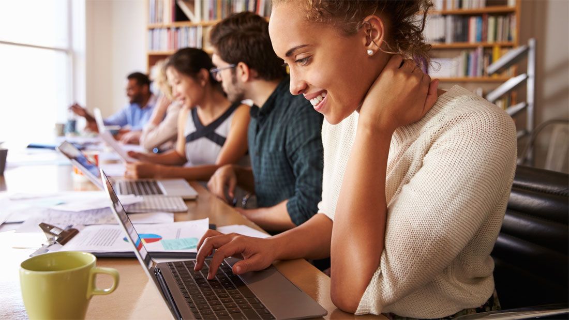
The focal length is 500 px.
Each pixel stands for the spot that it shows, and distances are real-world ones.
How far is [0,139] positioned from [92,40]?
8.71ft

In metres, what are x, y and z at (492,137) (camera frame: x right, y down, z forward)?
(0.32, -0.03, 0.77)

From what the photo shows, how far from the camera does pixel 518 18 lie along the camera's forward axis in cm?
382

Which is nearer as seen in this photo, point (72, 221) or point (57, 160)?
point (72, 221)

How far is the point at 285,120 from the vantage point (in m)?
1.71

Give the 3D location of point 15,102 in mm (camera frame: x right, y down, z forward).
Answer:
(-2370, -510, 4406)

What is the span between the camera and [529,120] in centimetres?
380

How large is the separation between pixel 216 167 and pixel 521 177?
1.33 metres

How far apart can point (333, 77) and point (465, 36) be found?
11.6 feet

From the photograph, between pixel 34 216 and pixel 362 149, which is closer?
pixel 362 149

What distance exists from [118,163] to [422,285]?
76.7 inches

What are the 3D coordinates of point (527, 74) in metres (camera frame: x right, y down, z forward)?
(1.81, -0.64, 3.73)

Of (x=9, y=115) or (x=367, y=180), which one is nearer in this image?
(x=367, y=180)

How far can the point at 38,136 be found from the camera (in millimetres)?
4117

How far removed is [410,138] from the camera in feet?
2.94

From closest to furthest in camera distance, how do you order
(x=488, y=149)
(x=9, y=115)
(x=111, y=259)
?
(x=488, y=149), (x=111, y=259), (x=9, y=115)

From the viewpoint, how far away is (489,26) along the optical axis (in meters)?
3.94

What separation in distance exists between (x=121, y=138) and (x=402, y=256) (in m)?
3.84

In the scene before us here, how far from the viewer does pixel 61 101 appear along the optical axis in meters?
5.45

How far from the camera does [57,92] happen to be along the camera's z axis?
539cm

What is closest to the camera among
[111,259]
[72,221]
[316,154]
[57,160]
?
[111,259]

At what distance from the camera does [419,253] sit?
0.75 metres

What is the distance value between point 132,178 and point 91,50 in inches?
167
